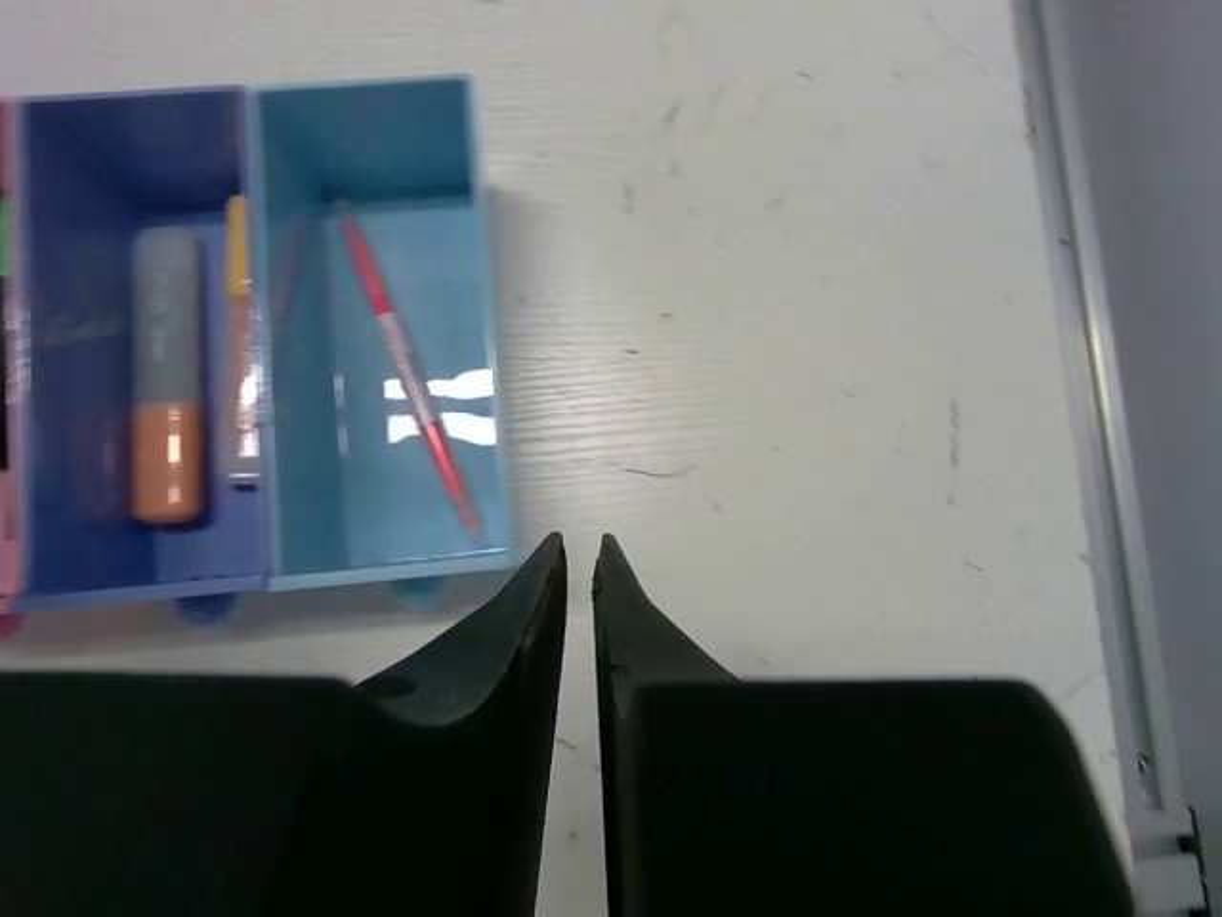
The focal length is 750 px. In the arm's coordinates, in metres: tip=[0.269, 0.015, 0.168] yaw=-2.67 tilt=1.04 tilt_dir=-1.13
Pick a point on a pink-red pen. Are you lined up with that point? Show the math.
Pink-red pen: pixel (363, 256)
Where the gripper would land if lowered vertically: (580, 568)
Error right in the picture ≈ -0.091 m
Error up in the picture ≈ 0.126 m
Picture right, in the arm's axes = (cos(yaw), sin(yaw)) = (cos(-2.67), sin(-2.67)) = (-0.891, -0.454)
Picture up, in the arm's axes = (-sin(yaw), cos(yaw)) = (0.454, -0.891)
Move = error right · picture right + error up · picture up = -0.091 · (-0.891, -0.454) + 0.126 · (0.454, -0.891) = (0.138, -0.071) m
New position = tip + move = (0.269, 0.015) + (0.138, -0.071) = (0.407, -0.056) m
Distance to move = √(0.138² + (-0.071)²) = 0.155 m
Lined up (within 0.02 m)? 0.155 ≥ 0.02, so no
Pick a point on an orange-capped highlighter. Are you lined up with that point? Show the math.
Orange-capped highlighter: pixel (167, 373)
Where the gripper would land if lowered vertically: (580, 568)
Error right in the picture ≈ -0.160 m
Error up in the picture ≈ 0.072 m
Picture right, in the arm's axes = (cos(yaw), sin(yaw)) = (cos(-2.67), sin(-2.67)) = (-0.891, -0.454)
Picture up, in the arm's axes = (-sin(yaw), cos(yaw)) = (0.454, -0.891)
Move = error right · picture right + error up · picture up = -0.160 · (-0.891, -0.454) + 0.072 · (0.454, -0.891) = (0.175, 0.008) m
New position = tip + move = (0.269, 0.015) + (0.175, 0.008) = (0.444, 0.023) m
Distance to move = √(0.175² + 0.008²) = 0.175 m
Lined up (within 0.02 m)? 0.175 ≥ 0.02, so no
